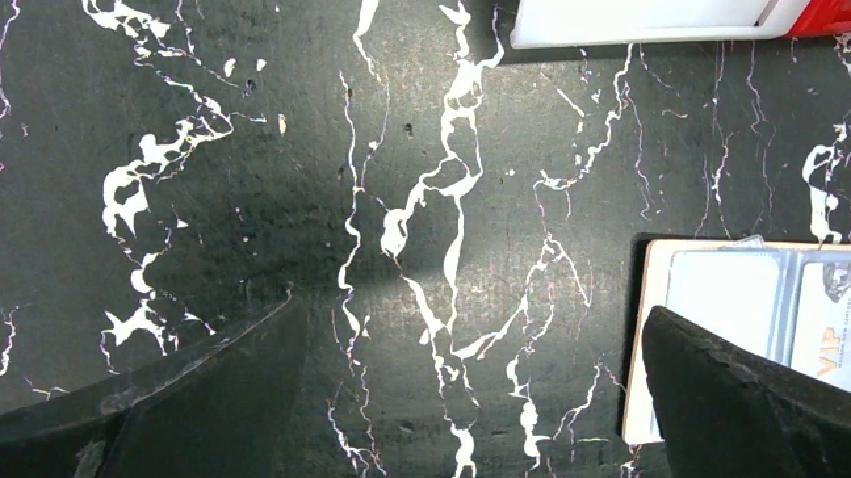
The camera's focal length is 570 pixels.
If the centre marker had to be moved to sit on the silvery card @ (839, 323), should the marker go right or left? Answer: right
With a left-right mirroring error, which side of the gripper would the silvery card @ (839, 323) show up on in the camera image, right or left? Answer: left
